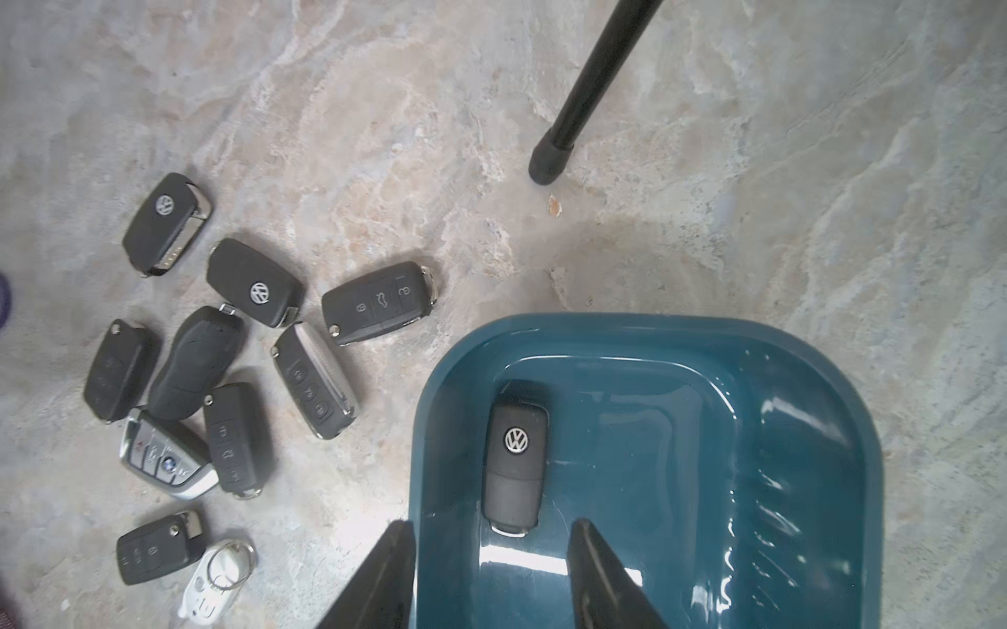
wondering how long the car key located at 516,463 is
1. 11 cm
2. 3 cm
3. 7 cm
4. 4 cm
3.
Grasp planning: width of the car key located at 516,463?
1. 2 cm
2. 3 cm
2.
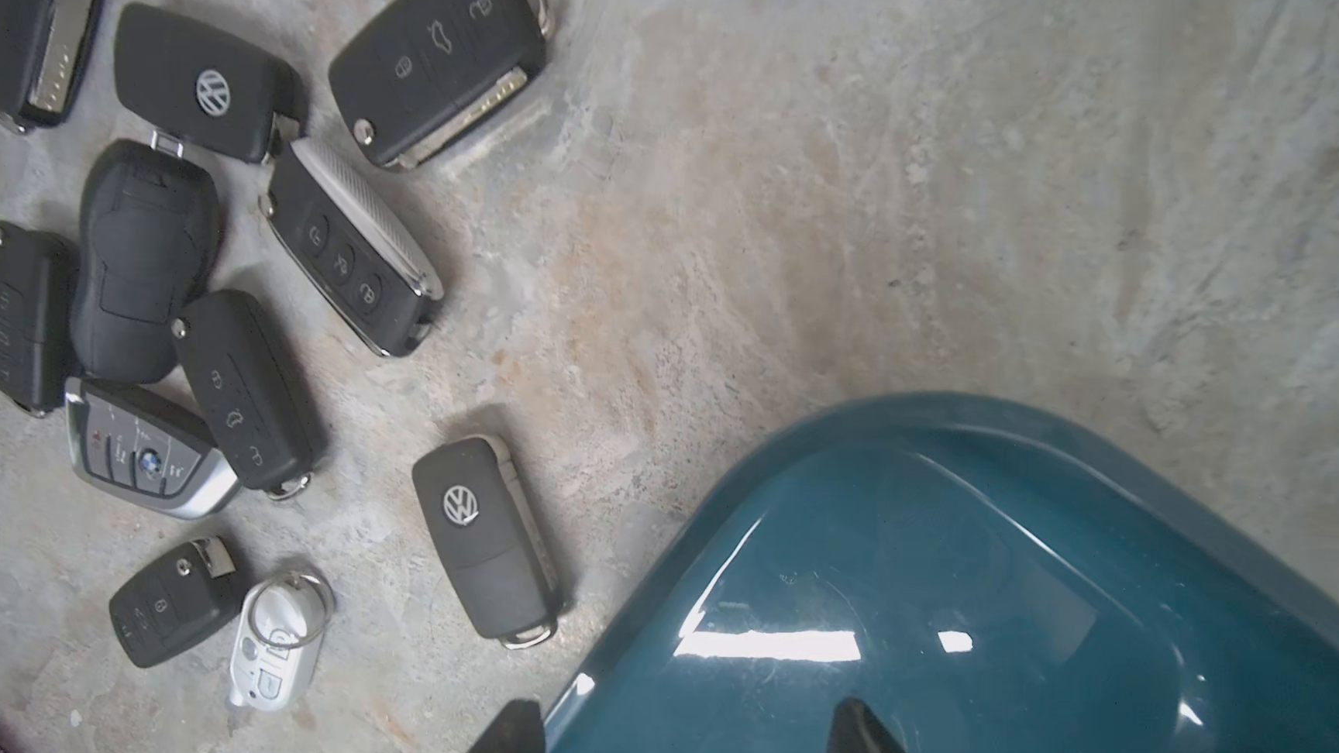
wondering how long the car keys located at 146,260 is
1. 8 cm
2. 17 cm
1.
